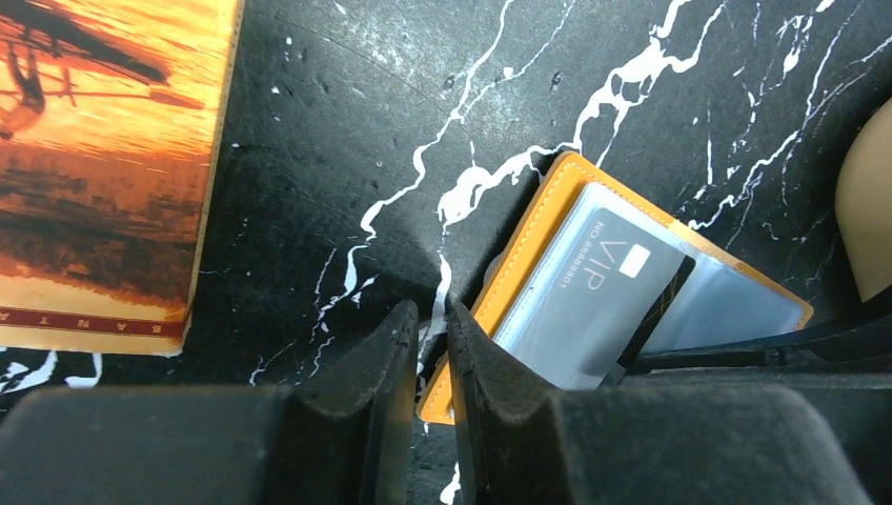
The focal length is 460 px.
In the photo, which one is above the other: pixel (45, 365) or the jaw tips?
the jaw tips
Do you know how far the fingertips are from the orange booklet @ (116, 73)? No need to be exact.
4 inches
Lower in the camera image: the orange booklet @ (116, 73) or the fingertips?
the fingertips
